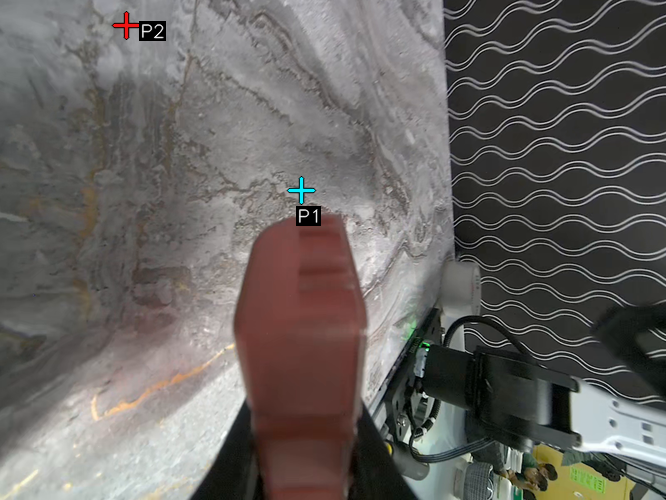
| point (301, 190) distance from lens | 8 inches |
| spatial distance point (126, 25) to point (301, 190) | 5 inches |
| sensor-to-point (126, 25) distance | 4 inches |
